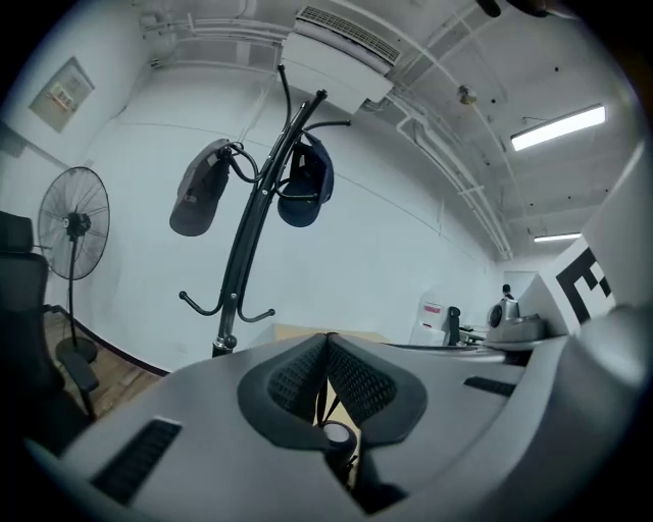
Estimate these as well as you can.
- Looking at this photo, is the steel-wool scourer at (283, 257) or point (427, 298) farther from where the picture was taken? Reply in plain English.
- I can't find the steel-wool scourer in this picture.
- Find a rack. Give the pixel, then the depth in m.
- (252, 232), 0.35 meters
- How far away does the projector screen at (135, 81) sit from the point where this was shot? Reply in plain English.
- I can't find the projector screen in this picture.
